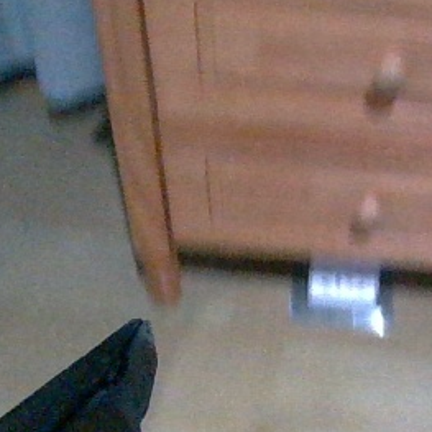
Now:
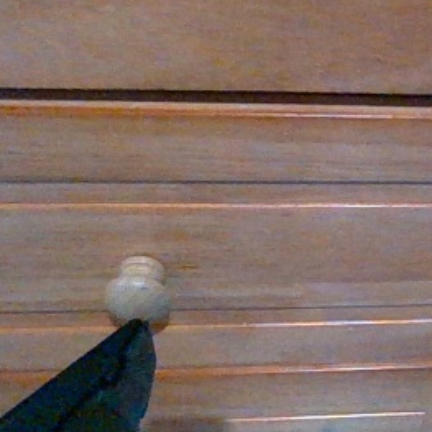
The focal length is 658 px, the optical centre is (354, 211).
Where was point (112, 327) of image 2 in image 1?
[364, 102]
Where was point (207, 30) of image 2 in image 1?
out of view
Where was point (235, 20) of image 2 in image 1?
out of view
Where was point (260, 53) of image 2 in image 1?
out of view
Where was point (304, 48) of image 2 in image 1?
out of view
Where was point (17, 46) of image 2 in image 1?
out of view
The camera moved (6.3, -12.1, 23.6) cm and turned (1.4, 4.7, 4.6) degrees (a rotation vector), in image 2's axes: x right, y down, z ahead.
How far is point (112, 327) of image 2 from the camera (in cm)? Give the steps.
In image 1: (364, 102)
Lens distortion: small
Corrected for the turn = (364, 102) rotated by (-1.4, -4.7, -4.6) degrees = (302, 120)
Shift in y = 120 - 327 = -207 px
Pixels from centre = 120 - 211 = -91 px
Depth = (focal length × move down - pixels from centre × move ahead) / shift = (658 × (-12.1) - (-91) × 23.6) / (-207) = (-7961.8 - (-2147.6)) / (-207) = -5814.2 / (-207) = 28.1 cm
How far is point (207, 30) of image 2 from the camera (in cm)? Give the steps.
In image 1: out of view, so can't triangulate
Estimated depth ≈ 20.0 cm
